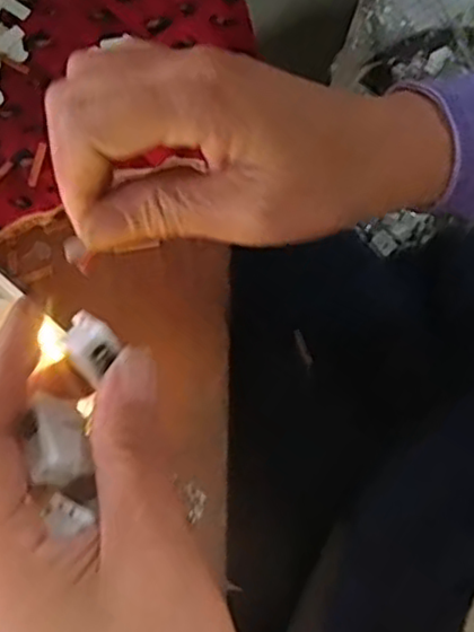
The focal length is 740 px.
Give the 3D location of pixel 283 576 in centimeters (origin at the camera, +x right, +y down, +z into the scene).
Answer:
(2.7, 15.1, 44.0)

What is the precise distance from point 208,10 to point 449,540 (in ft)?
1.07

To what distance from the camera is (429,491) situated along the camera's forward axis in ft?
1.48

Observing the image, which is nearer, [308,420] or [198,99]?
[198,99]

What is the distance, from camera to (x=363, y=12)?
1.16m

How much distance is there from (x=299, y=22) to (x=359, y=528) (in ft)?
1.21

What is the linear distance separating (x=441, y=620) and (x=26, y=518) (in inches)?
12.02

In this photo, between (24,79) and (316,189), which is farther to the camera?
(24,79)

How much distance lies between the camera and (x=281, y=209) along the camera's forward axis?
255mm

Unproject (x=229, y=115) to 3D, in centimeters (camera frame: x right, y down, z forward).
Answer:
(-0.2, -6.6, 24.0)

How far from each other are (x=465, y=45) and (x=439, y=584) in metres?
0.71

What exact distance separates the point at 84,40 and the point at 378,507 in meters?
0.32

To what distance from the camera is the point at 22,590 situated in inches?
7.89

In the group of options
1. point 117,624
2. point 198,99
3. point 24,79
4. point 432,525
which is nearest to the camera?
point 117,624

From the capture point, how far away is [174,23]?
0.37 metres

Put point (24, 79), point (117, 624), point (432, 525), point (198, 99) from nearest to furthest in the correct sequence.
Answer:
point (117, 624)
point (198, 99)
point (24, 79)
point (432, 525)

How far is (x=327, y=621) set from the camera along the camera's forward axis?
1.424 feet

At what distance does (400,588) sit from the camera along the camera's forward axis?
1.445ft

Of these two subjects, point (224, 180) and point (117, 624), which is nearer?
point (117, 624)

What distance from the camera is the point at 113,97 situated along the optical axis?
0.24 meters

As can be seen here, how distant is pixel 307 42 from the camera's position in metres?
0.58

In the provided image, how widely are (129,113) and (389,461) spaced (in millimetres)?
295

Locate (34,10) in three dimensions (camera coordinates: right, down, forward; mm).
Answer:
(-106, -159, 374)
